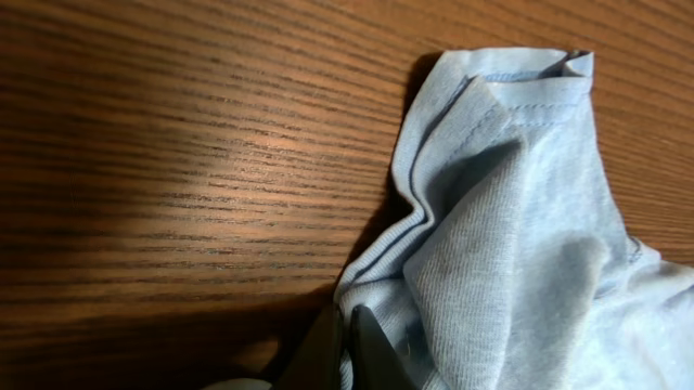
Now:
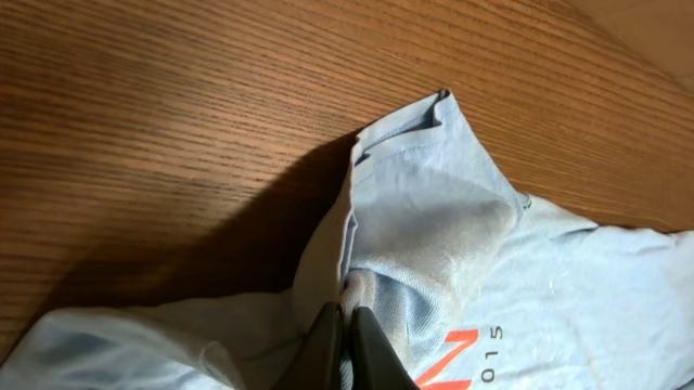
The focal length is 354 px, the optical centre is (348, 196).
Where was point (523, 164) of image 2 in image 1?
[618, 199]
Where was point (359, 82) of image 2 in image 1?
[392, 99]
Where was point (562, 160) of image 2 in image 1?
[662, 187]
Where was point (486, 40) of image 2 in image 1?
[573, 21]
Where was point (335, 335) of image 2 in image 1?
on the gripper
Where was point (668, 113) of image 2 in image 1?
out of view
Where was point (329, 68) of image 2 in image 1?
[339, 78]
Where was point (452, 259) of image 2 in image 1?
[556, 383]
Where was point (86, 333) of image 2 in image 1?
out of view
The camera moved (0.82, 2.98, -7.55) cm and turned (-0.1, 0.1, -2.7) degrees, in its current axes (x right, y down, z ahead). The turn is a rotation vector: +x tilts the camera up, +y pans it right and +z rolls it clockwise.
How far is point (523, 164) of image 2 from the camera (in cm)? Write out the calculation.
In image 1: (618, 199)
Lens distortion: small
With the camera's turn undone = (618, 199) rotated by (0.1, -0.1, 2.7) degrees = (617, 211)
Parallax in x = 617 − 523 = 94 px
Pixels from centre = 617 − 348 = 269 px
Depth = (focal length × move right − pixels from centre × move ahead) ÷ parallax = (354 × 0.82 − 269 × (-7.55)) ÷ 94 = (290.28 − (-2030.95)) ÷ 94 = 2321.23 ÷ 94 = 24.7 cm
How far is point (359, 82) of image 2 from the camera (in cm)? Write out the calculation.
In image 1: (392, 99)
Lens distortion: small
With the camera's turn undone = (392, 99) rotated by (0.1, -0.1, 2.7) degrees = (396, 101)
Parallax in x = 396 − 359 = 37 px
Pixels from centre = 396 − 348 = 48 px
Depth = (focal length × move right − pixels from centre × move ahead) ÷ parallax = (354 × 0.82 − 48 × (-7.55)) ÷ 37 = (290.28 − (-362.4)) ÷ 37 = 652.68 ÷ 37 = 17.6 cm
